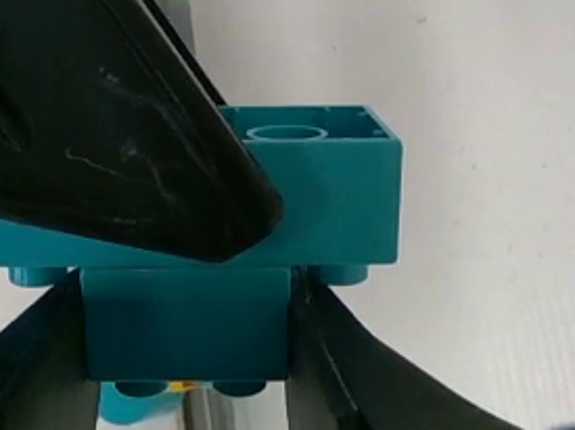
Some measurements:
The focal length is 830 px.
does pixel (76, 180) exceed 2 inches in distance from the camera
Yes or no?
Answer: yes
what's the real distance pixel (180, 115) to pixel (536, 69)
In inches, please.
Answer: They're about 10.9 inches apart.
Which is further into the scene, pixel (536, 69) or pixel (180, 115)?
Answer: My answer is pixel (536, 69).
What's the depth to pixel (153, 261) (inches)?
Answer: I'd estimate 4.9 inches.
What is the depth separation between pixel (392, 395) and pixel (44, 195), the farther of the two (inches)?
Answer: Approximately 0.9 inches.
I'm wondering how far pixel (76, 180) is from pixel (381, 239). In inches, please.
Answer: Looks like 1.8 inches.
